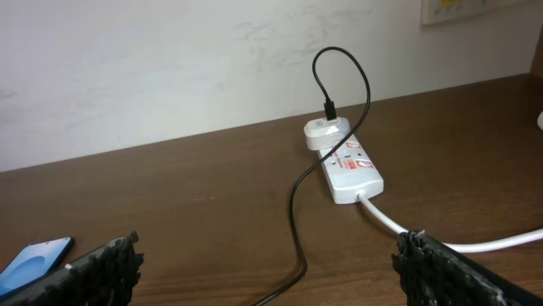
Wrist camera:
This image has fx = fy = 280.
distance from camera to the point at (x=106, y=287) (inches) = 3.0
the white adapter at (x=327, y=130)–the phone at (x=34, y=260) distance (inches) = 17.2
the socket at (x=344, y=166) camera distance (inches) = 14.8
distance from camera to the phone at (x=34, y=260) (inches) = 14.1
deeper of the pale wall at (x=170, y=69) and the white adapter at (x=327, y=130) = pale wall
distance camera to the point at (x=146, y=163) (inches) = 21.9
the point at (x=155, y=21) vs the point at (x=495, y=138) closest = point at (x=495, y=138)
